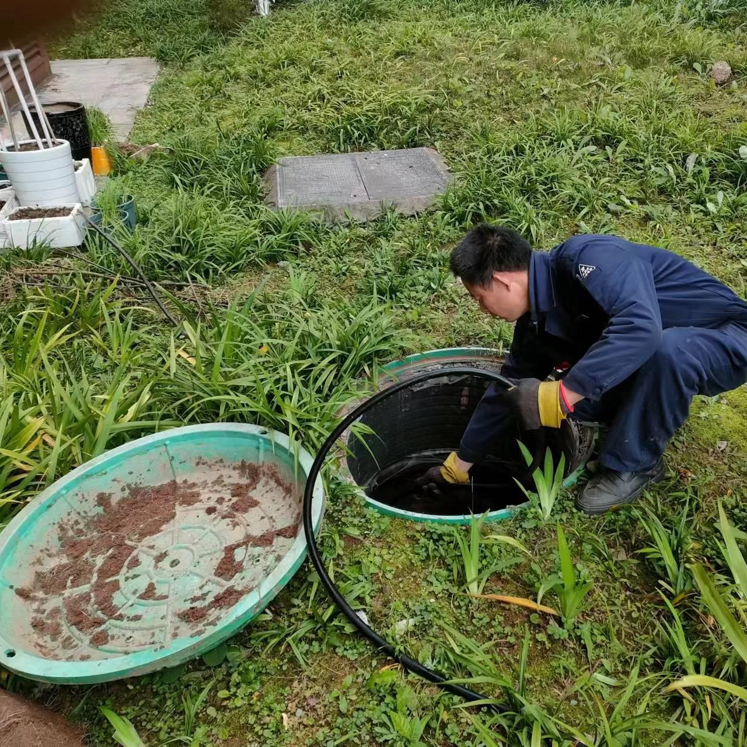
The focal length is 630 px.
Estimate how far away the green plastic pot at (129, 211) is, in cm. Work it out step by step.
Edges: (127, 196), (135, 228)
Physical size ≈ 20.3 cm
Apparent size = √((135 − 127)² + (228 − 196)²) = 33 px
Depth = focal length × physical size / apparent size = 630 × 20.3 / 33 = 387.5 cm
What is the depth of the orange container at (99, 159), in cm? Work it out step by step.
Edges: (98, 146), (102, 176)
Physical size ≈ 22.6 cm
Apparent size = √((102 − 98)² + (176 − 146)²) = 30 px
Depth = focal length × physical size / apparent size = 630 × 22.6 / 30 = 474.6 cm
